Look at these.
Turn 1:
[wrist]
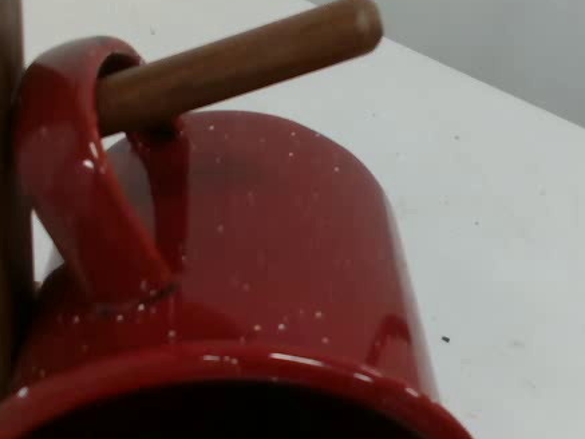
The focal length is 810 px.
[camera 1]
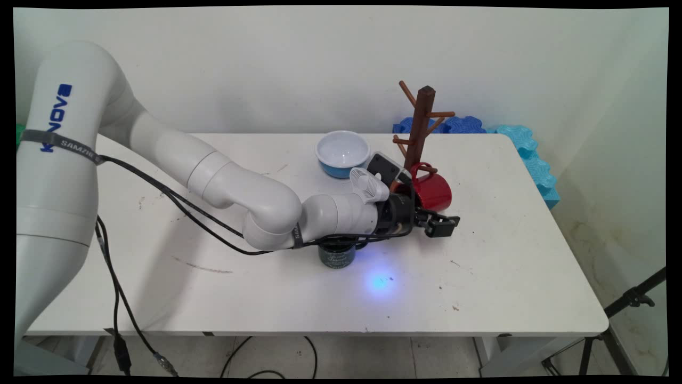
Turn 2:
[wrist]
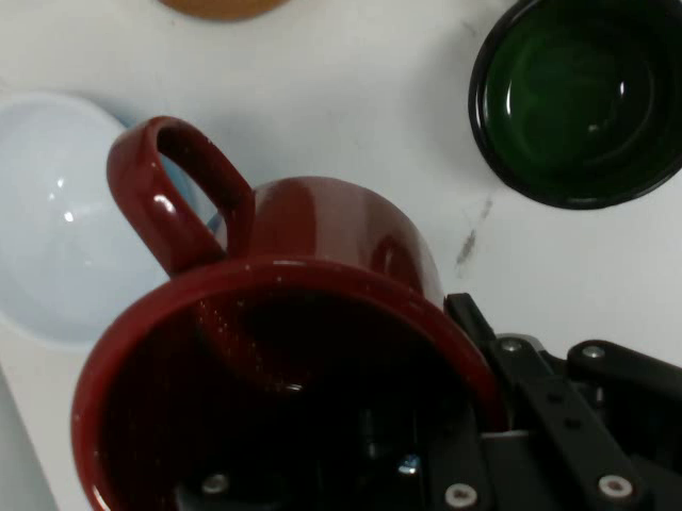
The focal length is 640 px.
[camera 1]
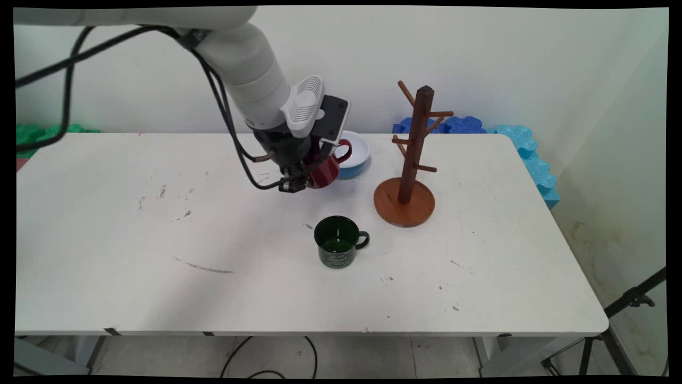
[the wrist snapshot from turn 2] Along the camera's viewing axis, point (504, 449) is 11 cm out.
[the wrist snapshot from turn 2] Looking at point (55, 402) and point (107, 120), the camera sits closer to point (107, 120).
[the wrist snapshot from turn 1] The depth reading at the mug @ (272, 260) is 14 cm.
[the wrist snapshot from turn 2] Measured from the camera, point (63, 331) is 40 cm away.
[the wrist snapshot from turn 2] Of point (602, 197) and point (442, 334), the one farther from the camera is point (602, 197).
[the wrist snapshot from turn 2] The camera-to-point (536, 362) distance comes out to 14 cm.
